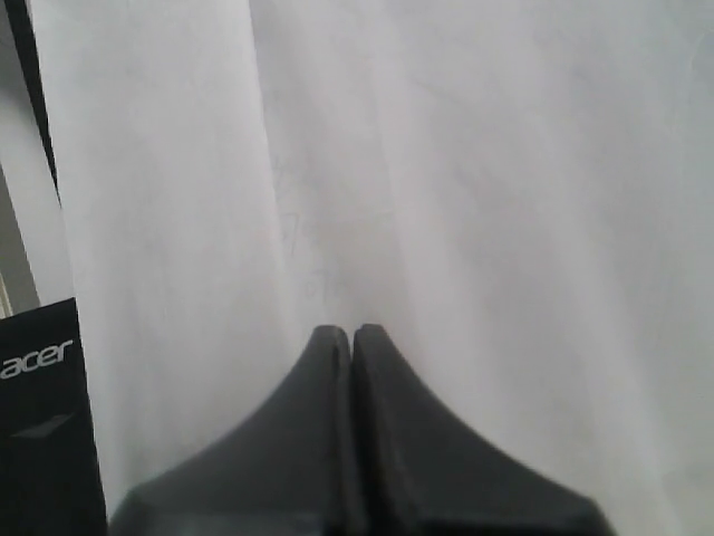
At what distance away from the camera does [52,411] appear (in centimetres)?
66.0

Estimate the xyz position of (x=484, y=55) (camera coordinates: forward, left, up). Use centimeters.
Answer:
(62.3, -14.7, 21.2)

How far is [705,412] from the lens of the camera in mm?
694

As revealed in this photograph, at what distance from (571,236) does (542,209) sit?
4.9 centimetres

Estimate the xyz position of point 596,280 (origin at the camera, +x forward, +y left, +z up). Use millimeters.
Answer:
(663, -290, -45)

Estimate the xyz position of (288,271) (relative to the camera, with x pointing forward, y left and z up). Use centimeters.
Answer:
(57.4, 7.0, -3.0)

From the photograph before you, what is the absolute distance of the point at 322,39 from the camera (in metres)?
0.586

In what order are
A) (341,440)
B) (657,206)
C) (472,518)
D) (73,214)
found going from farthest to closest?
1. (657,206)
2. (73,214)
3. (341,440)
4. (472,518)

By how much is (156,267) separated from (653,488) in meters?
0.652

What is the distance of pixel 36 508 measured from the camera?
0.630 metres

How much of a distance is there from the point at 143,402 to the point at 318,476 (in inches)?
20.99

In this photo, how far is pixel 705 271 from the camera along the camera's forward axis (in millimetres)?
685

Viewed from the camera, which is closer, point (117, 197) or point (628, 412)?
point (117, 197)

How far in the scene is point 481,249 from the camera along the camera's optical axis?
63.3 cm

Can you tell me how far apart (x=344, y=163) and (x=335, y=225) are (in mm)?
68

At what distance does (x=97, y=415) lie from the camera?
1.718ft

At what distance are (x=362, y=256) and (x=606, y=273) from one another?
30.3cm

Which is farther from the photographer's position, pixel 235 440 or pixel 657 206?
pixel 657 206

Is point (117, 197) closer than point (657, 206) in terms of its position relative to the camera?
Yes

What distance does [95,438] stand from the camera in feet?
1.711

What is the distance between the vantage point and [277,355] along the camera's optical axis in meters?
0.556

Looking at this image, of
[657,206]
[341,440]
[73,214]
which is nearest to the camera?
[341,440]

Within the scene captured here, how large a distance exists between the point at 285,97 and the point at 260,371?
284 mm
